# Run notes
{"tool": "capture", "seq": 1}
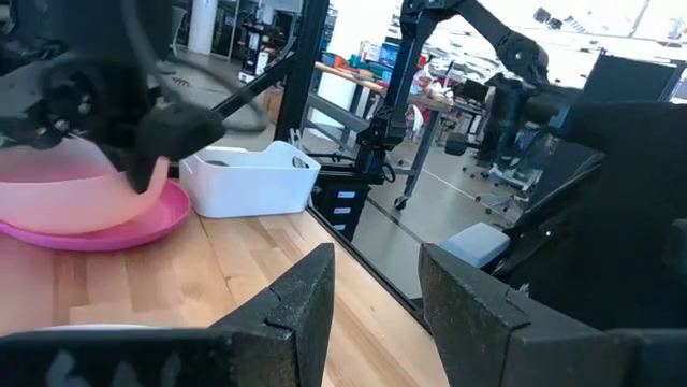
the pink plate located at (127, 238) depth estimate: 1.2 feet.
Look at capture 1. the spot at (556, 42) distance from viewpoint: 15.9 feet.
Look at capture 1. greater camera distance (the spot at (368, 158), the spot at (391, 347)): The spot at (368, 158).
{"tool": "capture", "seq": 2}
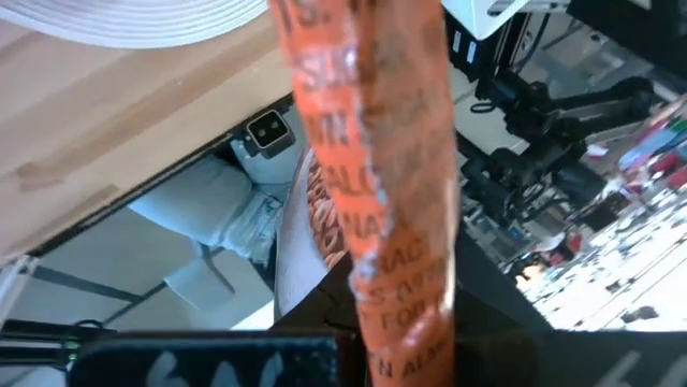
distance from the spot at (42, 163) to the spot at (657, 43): 2.2 feet.
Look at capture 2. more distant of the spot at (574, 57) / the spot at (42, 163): The spot at (574, 57).
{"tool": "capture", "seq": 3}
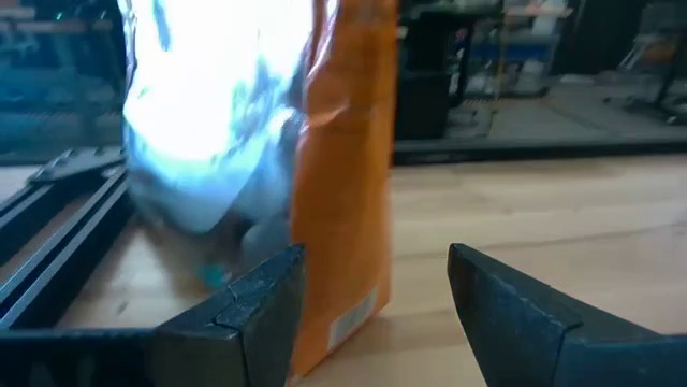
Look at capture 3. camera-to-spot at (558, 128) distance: 10.3 feet.
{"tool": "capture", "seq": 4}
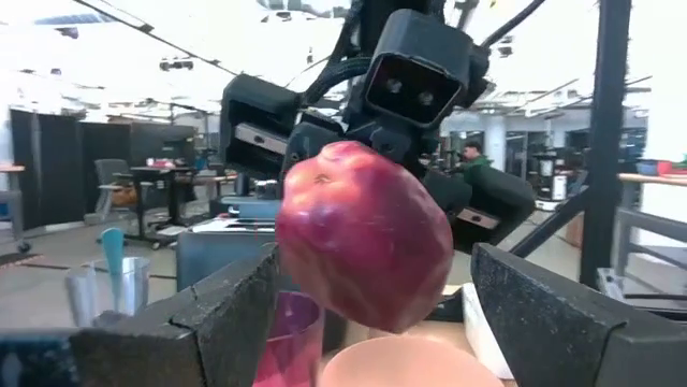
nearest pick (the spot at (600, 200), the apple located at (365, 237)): The apple located at (365, 237).
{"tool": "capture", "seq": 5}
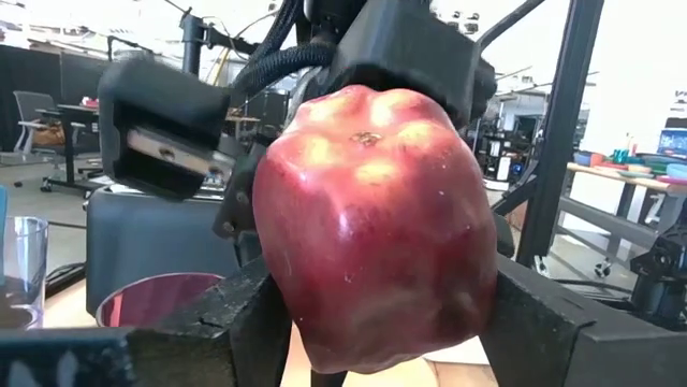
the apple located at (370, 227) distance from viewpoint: 0.2 feet.
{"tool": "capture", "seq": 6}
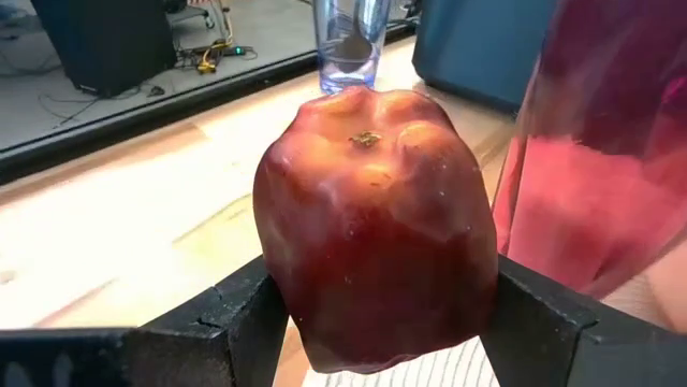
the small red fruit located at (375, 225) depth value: 0.2 feet.
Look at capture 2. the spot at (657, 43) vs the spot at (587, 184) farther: The spot at (587, 184).
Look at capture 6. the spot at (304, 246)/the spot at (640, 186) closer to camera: The spot at (304, 246).
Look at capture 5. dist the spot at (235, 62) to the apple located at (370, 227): 3.8 feet.
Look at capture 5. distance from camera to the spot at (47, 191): 11.9 feet.
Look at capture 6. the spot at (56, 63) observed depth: 7.3 feet.
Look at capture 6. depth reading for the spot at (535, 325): 0.2 feet.
